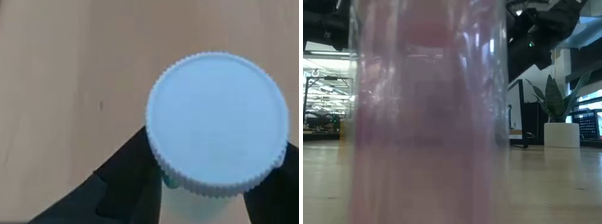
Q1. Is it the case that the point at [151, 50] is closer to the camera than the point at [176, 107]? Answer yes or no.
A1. no

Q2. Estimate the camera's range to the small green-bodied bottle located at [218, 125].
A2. 0.070 m

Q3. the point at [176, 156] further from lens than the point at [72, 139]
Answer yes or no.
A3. no

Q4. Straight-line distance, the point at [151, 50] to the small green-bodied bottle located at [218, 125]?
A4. 0.132 m

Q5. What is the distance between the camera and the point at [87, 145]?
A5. 0.176 m

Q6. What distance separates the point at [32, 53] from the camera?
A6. 0.198 m

